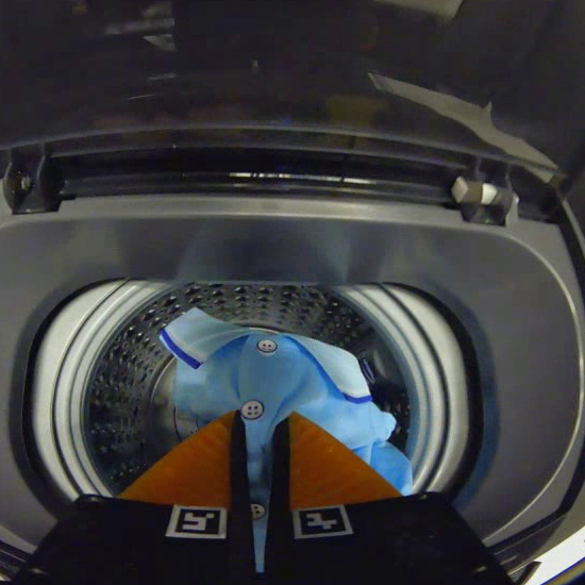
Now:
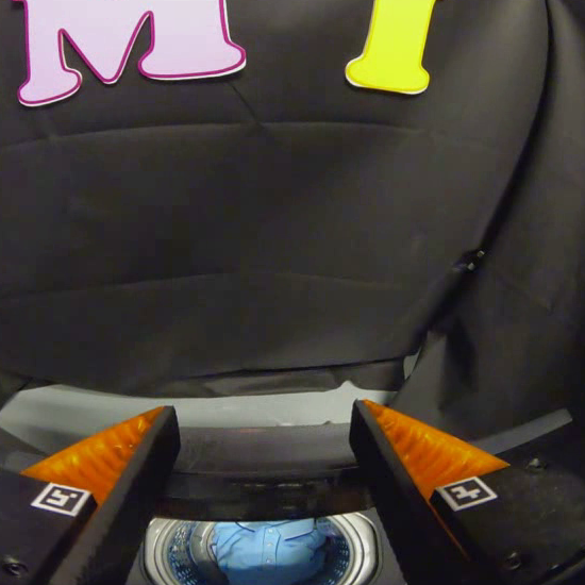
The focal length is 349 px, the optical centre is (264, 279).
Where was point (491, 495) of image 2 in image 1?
on the gripper
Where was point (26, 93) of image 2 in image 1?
out of view
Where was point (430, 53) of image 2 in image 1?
out of view
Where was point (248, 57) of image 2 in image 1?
out of view
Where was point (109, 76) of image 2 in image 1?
out of view
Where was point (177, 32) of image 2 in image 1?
out of view
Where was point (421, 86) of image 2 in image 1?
out of view
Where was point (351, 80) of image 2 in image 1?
out of view
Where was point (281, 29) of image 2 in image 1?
out of view
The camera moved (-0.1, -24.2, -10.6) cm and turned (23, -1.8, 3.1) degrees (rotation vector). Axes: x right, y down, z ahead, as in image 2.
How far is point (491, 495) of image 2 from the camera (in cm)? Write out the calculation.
Same point in image 1: it moves with the camera, so can't triangulate
Depth by eye ≈ 5.9 cm
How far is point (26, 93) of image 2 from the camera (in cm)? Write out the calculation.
Same point in image 1: out of view, so can't triangulate
Depth by eye ≈ 36.4 cm
